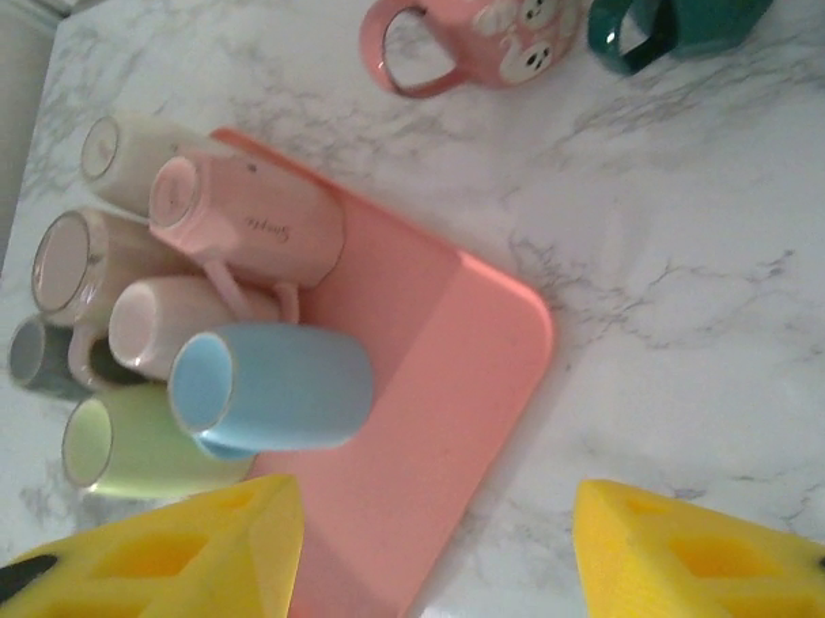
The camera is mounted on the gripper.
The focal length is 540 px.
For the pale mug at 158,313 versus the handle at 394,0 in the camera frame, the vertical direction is down.
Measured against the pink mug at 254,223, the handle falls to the right in the image.
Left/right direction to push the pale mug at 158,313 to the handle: right.
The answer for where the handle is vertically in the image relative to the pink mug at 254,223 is up.
